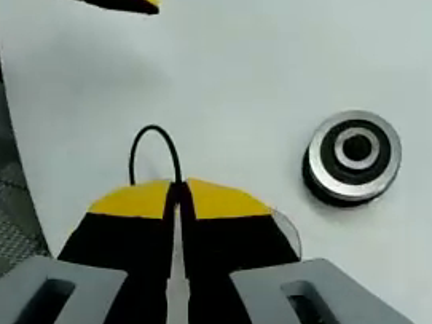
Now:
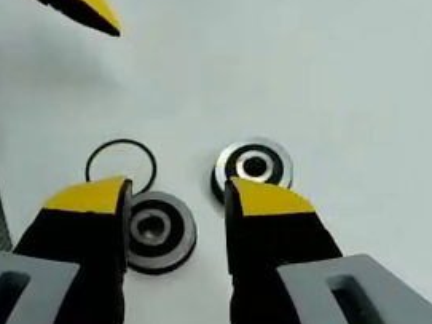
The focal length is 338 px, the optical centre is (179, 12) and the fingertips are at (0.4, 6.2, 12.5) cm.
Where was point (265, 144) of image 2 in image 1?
[362, 116]
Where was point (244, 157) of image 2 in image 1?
[343, 136]
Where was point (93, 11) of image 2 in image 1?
out of view
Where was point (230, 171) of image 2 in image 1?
[329, 157]
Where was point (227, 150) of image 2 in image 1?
[318, 132]
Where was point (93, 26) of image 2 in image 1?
[124, 8]
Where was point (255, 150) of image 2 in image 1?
[357, 127]
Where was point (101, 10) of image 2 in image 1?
out of view
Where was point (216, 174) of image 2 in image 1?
[312, 164]
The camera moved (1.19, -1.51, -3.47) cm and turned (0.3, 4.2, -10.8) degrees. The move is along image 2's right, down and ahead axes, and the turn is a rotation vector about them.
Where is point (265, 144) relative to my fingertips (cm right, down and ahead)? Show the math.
Same point in image 1: (362, 116)
Lens distortion: too large to triangulate
Estimated depth ~ 17.3 cm
Right of the camera ~ 4.8 cm
Down from the camera ~ 7.3 cm
Offset = (right, down, depth) - fingertips = (4.8, 7.3, 17.3) - (0.4, 6.2, 12.5) = (4.4, 1.1, 4.8) cm
Would closing now pinch that exact spot? no
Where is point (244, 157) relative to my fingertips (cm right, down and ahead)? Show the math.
Same point in image 1: (343, 136)
Lens distortion: too large to triangulate
Estimated depth ~ 16.6 cm
Right of the camera ~ 3.5 cm
Down from the camera ~ 7.7 cm
Offset = (right, down, depth) - fingertips = (3.5, 7.7, 16.6) - (0.4, 6.2, 12.5) = (3.1, 1.5, 4.1) cm
Would closing now pinch that exact spot? no
